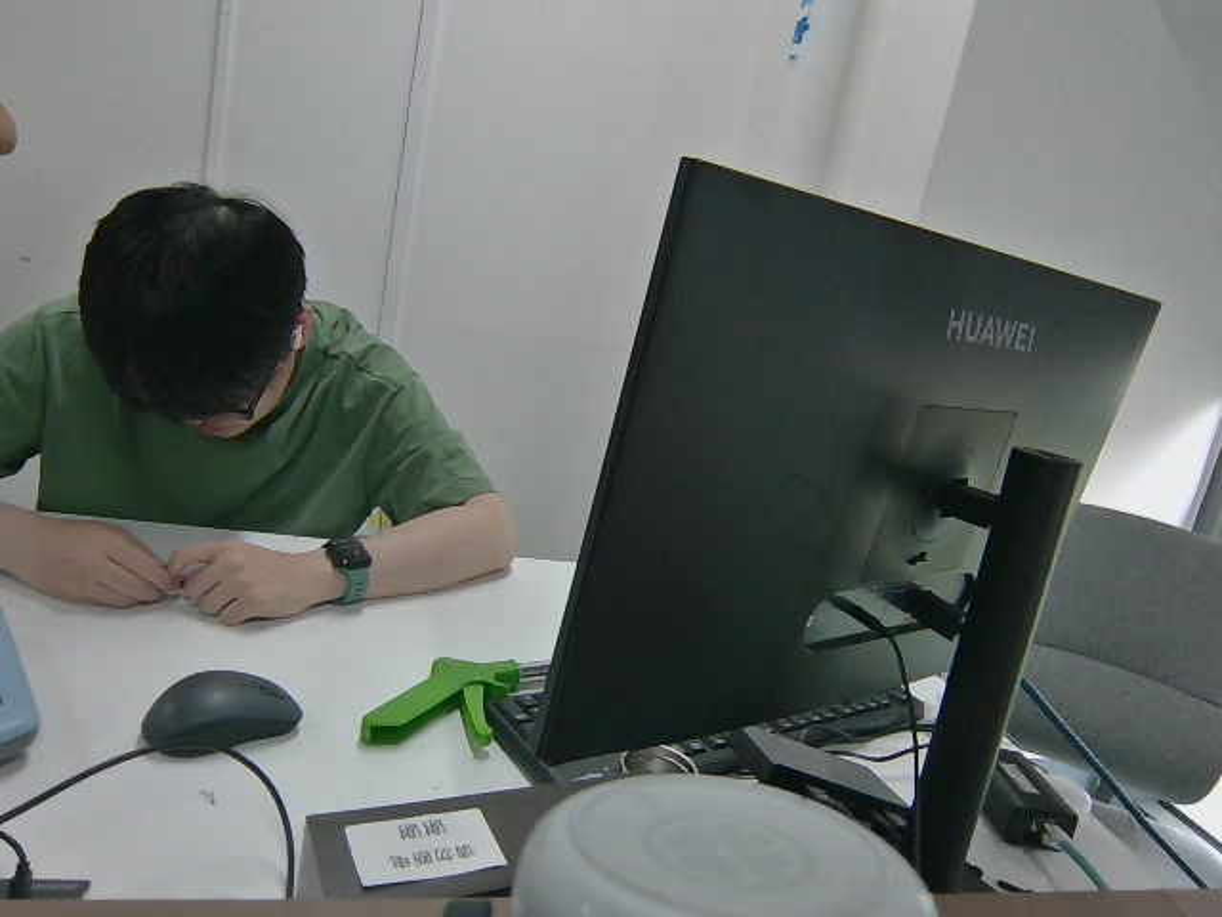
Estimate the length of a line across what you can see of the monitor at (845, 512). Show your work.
Real size ≈ 31.2 cm
Edge pixels: (793, 711), (921, 227)
Size in the image = √((921 − 793)² + (711 − 227)²) = 501 px
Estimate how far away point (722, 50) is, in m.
2.189
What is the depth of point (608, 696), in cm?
47.9
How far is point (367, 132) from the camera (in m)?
2.039
